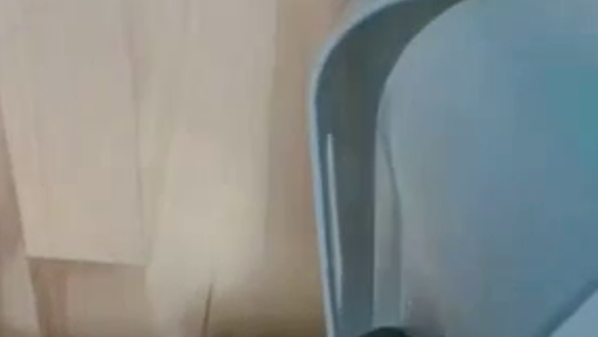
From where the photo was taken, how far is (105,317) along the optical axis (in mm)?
272

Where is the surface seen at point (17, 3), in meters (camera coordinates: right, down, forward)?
(-0.082, -0.048, 0.212)

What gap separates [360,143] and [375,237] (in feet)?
0.12

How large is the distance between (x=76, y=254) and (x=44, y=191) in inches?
1.09

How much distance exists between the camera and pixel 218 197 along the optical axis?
24.4cm

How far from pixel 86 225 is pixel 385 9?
0.428 ft

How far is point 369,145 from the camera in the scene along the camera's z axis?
23.1cm

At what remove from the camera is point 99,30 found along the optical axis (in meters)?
0.22

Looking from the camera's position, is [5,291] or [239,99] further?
[5,291]

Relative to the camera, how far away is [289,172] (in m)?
0.24

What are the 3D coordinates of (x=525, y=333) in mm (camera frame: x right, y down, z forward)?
(27, 19, 77)

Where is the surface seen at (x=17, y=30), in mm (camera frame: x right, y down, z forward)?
(-84, -41, 216)

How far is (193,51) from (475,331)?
15.6 centimetres

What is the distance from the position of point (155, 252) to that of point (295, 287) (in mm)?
55

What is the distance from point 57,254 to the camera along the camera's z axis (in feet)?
0.84

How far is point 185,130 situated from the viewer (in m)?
0.23

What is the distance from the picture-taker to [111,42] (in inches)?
8.57

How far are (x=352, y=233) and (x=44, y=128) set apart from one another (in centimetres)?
11.0

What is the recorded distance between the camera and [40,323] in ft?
0.90
